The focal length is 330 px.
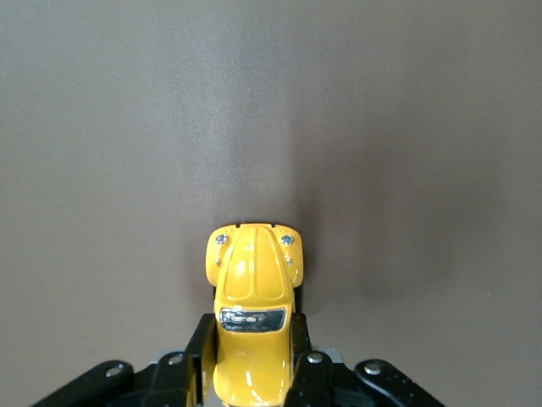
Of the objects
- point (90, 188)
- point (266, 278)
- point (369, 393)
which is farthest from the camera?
point (90, 188)

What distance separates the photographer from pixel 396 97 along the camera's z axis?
0.15 meters

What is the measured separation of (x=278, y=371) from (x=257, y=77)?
13.3cm

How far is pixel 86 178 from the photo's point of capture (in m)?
0.17

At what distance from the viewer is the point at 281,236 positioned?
154mm

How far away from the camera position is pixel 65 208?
0.557ft

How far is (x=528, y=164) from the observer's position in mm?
154

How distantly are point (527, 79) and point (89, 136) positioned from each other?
0.678 ft

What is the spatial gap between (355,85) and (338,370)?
0.12 meters

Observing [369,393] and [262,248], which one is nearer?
[369,393]

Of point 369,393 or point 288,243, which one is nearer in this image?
point 369,393

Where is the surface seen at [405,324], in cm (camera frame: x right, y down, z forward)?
(7.0, 6.3, 17.4)

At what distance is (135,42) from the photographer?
5.93 inches

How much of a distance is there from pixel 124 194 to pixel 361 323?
0.463 feet

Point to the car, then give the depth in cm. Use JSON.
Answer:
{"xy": [252, 321], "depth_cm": 14.4}

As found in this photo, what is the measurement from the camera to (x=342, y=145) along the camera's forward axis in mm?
156

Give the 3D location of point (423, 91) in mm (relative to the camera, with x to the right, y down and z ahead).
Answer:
(69, -53, 149)

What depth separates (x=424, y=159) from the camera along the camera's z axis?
0.16 m
